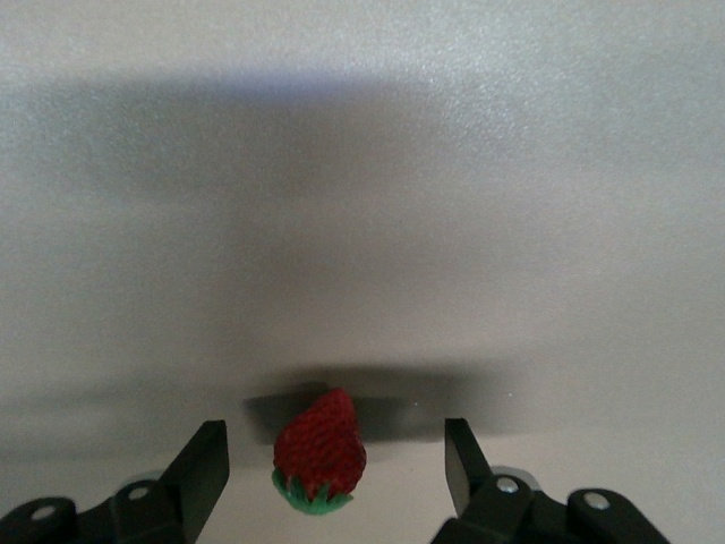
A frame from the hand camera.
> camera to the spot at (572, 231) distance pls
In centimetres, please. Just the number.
13.4
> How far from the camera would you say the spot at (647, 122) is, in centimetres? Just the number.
12.2
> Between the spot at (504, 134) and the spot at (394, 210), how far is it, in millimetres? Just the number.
37
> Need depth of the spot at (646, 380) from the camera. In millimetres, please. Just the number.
154
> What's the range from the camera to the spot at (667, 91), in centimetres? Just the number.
11.9
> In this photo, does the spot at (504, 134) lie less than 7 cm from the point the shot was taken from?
No.
